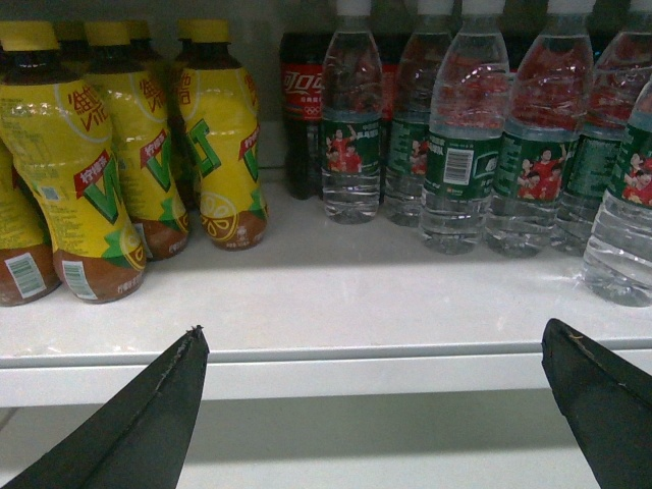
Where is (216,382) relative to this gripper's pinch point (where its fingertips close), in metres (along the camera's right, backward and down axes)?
(-0.093, -0.190, 0.066)

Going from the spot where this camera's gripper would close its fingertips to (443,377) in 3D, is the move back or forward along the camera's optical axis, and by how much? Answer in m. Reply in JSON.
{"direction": "forward", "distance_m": 0.199}

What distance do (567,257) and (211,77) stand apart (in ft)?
1.197

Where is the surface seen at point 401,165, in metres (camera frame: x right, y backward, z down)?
(0.069, -0.434, -0.097)

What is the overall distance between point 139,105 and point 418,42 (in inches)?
9.89

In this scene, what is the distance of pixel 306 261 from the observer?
398 millimetres

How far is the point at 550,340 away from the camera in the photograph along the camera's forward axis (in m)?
0.098

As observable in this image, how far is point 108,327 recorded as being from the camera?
0.313m

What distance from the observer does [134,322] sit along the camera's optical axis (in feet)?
1.046

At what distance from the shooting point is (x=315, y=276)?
375mm

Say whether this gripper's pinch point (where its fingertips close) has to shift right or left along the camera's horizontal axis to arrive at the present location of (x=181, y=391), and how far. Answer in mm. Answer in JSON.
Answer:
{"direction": "left", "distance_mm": 40}

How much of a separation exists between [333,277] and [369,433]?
251 millimetres

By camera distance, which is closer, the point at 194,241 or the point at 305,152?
the point at 194,241

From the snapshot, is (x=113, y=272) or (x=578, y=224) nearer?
(x=113, y=272)

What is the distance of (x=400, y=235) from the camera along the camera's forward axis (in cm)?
44.2

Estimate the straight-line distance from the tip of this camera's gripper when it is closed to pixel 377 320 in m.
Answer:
0.226

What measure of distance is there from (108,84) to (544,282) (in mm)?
396

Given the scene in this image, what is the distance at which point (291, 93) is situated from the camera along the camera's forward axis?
1.482ft

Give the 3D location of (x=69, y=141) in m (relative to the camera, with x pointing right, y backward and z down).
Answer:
(-0.176, -0.269, -0.077)

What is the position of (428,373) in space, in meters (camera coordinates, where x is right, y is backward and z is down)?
(0.066, -0.297, 0.084)

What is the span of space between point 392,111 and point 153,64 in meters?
0.229

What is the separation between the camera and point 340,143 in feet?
1.361

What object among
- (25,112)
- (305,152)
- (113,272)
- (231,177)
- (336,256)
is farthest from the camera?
(305,152)

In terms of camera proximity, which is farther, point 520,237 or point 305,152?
point 305,152

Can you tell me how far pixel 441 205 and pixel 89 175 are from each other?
0.288 m

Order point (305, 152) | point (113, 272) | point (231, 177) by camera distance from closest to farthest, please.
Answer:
point (113, 272)
point (231, 177)
point (305, 152)

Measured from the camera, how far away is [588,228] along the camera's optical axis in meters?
0.384
